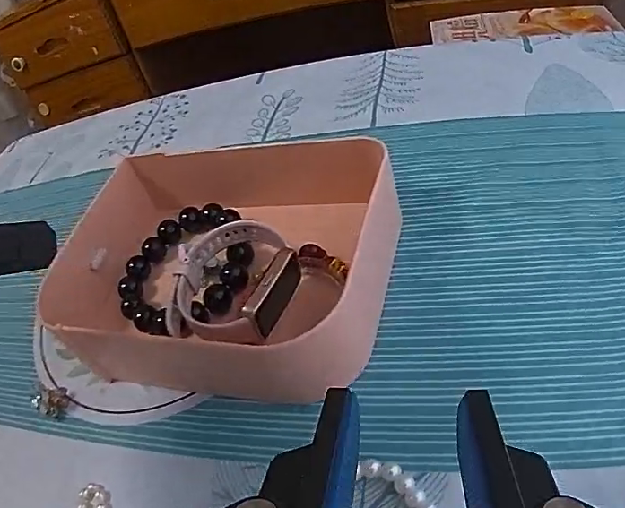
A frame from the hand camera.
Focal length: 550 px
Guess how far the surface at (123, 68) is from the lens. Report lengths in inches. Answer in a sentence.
Measured from the camera, the surface at (123, 68) is 39.9 in away.
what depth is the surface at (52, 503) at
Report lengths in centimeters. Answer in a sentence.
Looking through the camera, the surface at (52, 503) is about 24.0 cm away.
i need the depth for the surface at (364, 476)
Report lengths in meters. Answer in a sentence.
Relative to the camera, the surface at (364, 476) sits at a depth of 0.204 m.
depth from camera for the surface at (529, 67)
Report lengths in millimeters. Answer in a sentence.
Seen from the camera, the surface at (529, 67) lies at a depth of 369 mm.
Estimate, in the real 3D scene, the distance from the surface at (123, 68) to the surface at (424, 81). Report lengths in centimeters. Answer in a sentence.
The vector from the surface at (123, 68) to the surface at (424, 81) has a length of 81.4 cm.
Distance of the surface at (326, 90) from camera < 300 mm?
No.
